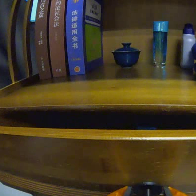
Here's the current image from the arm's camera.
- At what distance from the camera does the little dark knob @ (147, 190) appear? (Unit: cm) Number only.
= 11.6
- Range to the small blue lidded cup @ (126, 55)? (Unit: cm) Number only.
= 38.3
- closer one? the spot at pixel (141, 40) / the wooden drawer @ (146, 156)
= wooden drawer @ (146, 156)
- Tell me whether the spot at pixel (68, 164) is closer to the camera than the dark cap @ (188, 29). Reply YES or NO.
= YES
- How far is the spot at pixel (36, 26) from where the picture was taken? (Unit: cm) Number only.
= 35.1
